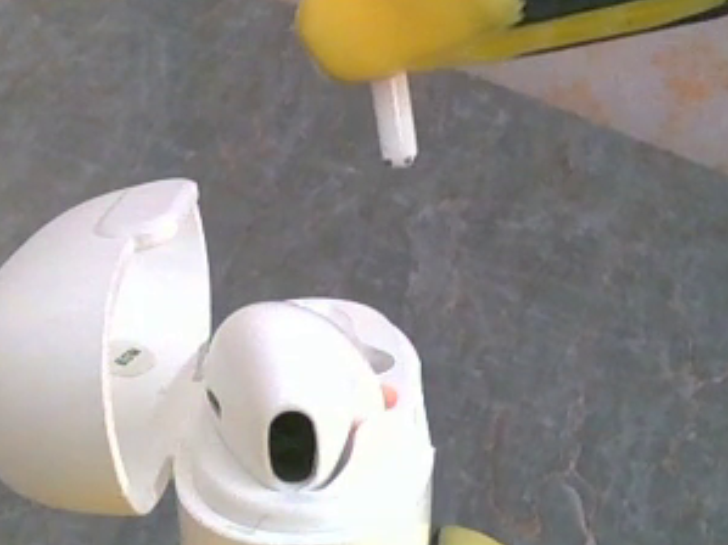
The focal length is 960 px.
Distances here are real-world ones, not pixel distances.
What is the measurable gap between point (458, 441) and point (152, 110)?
31.7 cm

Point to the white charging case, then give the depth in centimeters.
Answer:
(300,524), 6.8 centimeters

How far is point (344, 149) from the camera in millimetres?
625

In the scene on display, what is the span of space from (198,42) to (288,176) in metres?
0.176

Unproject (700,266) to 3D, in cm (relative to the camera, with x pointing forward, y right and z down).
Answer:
(58.2, 19.7, -0.4)

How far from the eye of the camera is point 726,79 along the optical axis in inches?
26.97

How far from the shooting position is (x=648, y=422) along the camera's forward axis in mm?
484

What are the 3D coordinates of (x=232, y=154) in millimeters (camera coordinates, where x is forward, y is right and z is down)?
(606, -84, -75)

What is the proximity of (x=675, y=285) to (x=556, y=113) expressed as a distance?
181 mm

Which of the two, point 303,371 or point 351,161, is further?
point 351,161

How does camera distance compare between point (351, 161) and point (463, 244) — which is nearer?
point (463, 244)

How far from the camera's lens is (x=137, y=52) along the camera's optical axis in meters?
0.687

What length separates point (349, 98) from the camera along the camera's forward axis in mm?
674

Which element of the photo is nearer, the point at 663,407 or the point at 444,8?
the point at 444,8

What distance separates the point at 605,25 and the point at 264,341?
0.338 ft

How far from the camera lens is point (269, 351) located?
0.070m

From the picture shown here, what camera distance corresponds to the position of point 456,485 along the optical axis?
0.438m

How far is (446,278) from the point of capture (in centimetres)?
54.3
